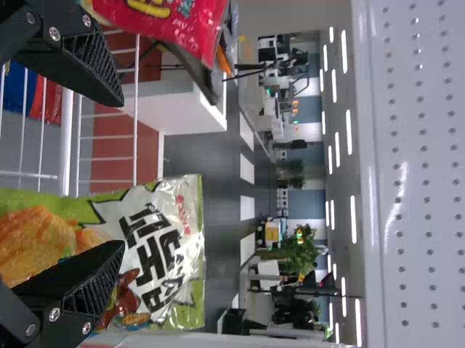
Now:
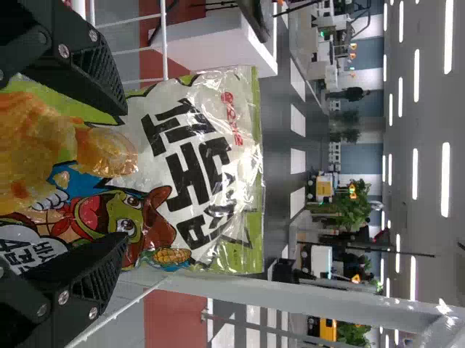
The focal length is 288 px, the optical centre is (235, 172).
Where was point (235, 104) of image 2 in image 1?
[185, 203]
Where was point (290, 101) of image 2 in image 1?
[239, 151]
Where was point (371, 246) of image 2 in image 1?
[319, 291]
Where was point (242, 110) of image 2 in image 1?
[189, 208]
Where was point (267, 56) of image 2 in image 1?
[217, 115]
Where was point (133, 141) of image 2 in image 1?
[113, 237]
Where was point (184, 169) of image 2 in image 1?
[149, 255]
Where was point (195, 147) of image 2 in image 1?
[157, 239]
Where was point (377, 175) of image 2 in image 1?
[322, 220]
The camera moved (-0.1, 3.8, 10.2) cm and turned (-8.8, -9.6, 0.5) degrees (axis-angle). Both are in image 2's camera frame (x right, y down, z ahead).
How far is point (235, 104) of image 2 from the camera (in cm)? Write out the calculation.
Match in image 1: (185, 203)
Lens distortion: small
Without the rotation = (185, 203) rotated by (8.8, 9.6, -0.5) degrees = (234, 159)
Parallax in y = 159 − 104 = 55 px
Pixels from centre = 159 − 172 = -13 px
Depth = (focal length × move down − pixels from centre × move ahead) / parallax = (288 × 3.8 − (-13) × 10.2) / 55 = (1094.4 − (-132.6)) / 55 = 1227 / 55 = 22.3 cm
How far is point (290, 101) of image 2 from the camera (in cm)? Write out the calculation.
Match in image 1: (239, 151)
Lens distortion: small
Without the rotation = (239, 151) rotated by (8.8, 9.6, -0.5) degrees = (288, 105)
Parallax in y = 105 − 101 = 4 px, too small to triangulate
Estimated depth ≈ 502.1 cm
